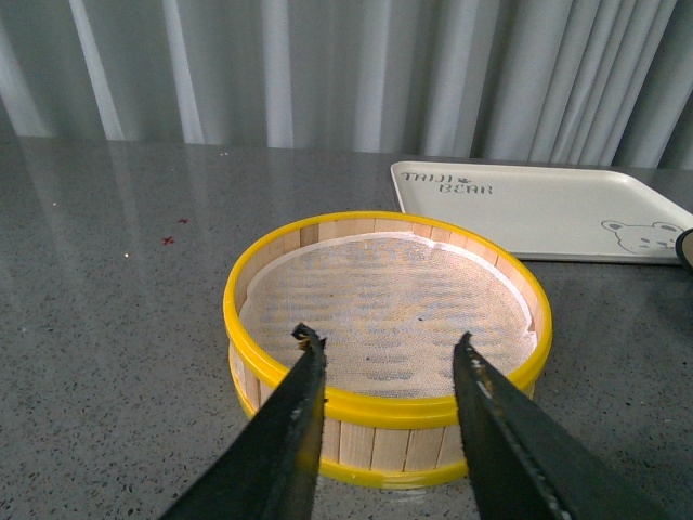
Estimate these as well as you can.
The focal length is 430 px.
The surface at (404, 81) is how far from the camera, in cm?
69.4
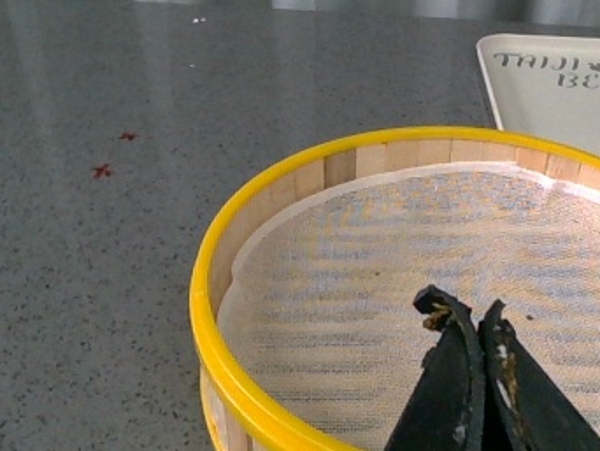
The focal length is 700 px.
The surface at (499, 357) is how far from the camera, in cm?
8.6
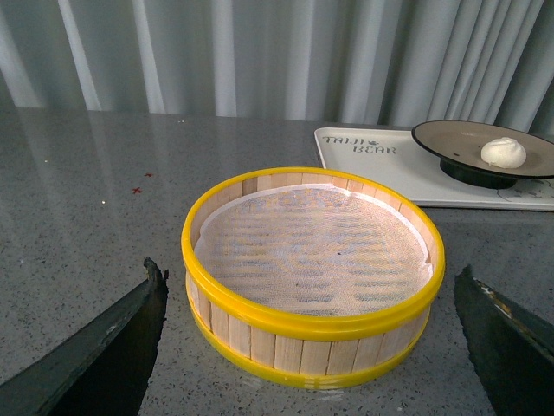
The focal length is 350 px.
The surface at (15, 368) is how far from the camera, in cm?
24.3
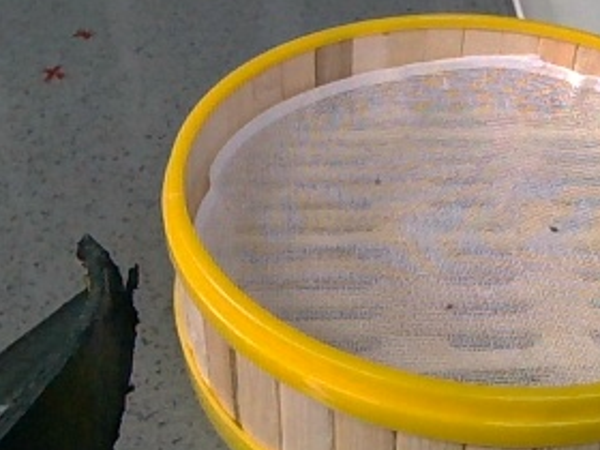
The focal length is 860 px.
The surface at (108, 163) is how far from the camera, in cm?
40.6
